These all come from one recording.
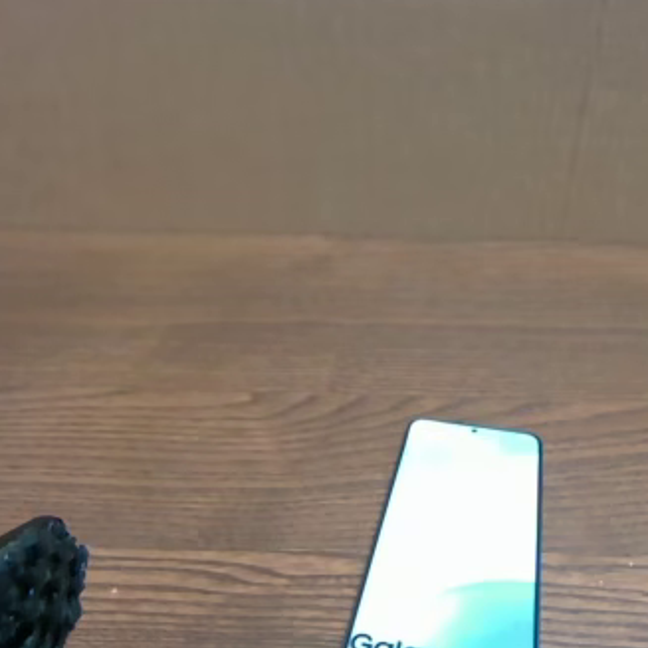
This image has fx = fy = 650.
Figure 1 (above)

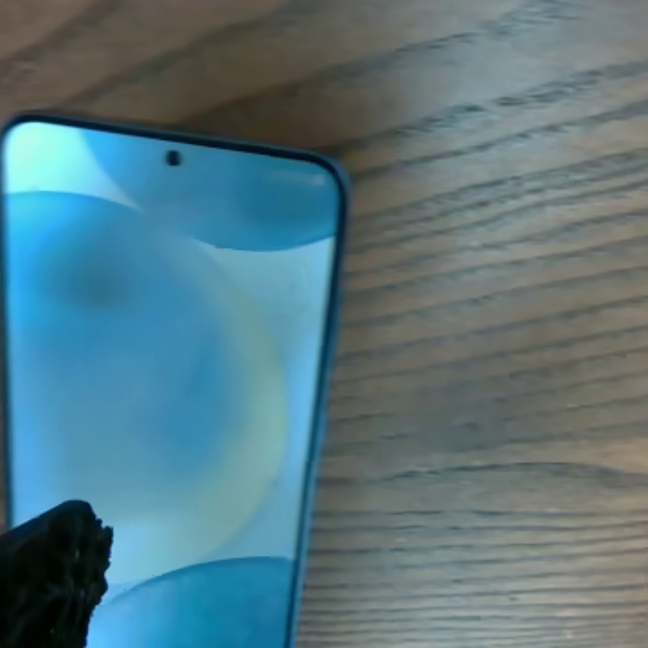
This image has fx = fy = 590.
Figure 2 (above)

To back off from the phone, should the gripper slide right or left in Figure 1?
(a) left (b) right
a
